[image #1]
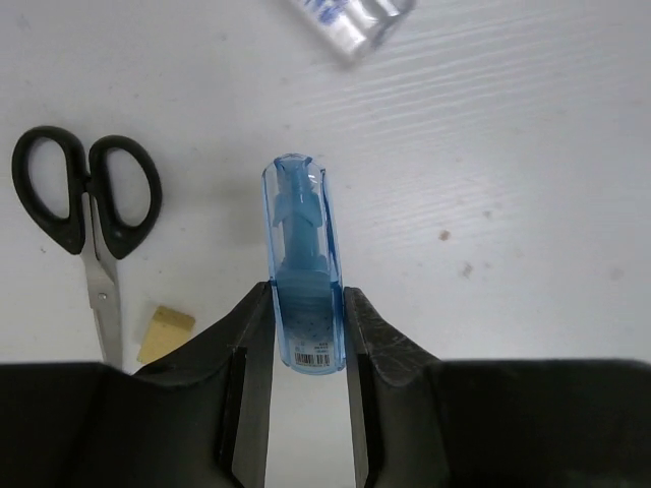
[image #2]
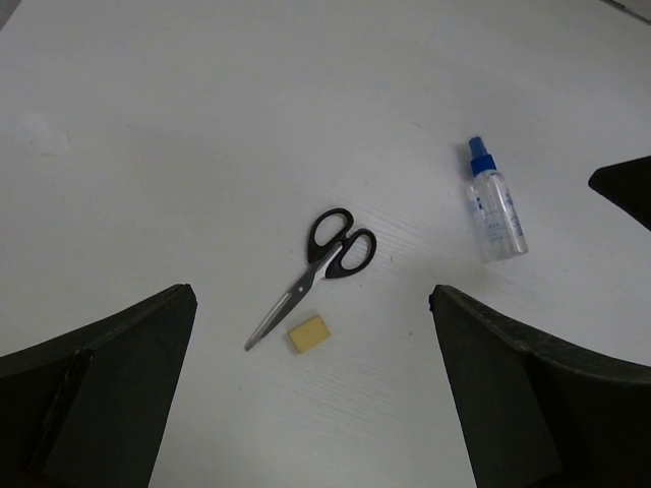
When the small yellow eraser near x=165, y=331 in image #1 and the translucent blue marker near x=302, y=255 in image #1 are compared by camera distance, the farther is the small yellow eraser.
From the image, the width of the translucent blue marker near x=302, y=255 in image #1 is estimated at 2.5 centimeters.
